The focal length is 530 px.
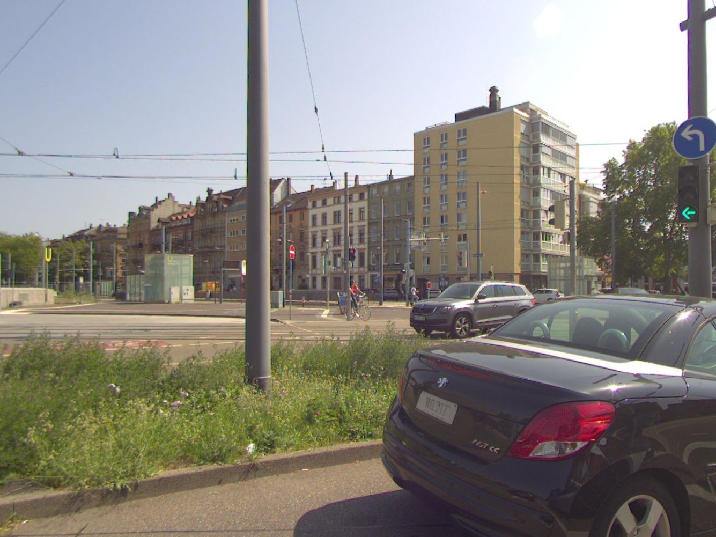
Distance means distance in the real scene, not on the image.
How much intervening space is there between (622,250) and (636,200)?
7.43 m

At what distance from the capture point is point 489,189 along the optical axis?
219 feet

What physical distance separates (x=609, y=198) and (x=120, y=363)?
61.3 m

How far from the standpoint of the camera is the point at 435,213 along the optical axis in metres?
72.5

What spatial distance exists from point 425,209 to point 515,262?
1510 centimetres

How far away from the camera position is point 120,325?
18644mm

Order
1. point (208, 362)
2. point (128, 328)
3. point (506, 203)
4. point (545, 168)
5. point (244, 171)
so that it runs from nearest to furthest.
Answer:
point (244, 171) < point (208, 362) < point (128, 328) < point (506, 203) < point (545, 168)

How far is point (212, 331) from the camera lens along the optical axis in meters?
16.4

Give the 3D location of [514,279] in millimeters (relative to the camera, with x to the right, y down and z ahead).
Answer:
(19469, 1358, 65222)

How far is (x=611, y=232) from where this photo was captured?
64.1m

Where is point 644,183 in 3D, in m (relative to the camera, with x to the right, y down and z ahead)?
(33.93, -9.70, 61.74)

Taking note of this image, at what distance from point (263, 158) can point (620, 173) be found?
69369 millimetres

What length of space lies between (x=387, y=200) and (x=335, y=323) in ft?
200

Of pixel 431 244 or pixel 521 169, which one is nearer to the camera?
pixel 521 169

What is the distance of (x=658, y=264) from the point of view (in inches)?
2789

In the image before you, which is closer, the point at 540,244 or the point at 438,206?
the point at 540,244

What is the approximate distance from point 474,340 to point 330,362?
4.74 meters

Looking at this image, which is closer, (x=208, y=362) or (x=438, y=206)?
(x=208, y=362)

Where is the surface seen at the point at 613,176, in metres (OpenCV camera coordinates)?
(32.54, -11.20, 66.72)

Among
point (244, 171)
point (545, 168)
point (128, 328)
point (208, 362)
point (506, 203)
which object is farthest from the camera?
point (545, 168)

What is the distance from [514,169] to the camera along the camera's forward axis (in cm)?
6542

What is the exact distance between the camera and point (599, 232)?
62.0m

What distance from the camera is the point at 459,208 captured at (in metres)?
70.0
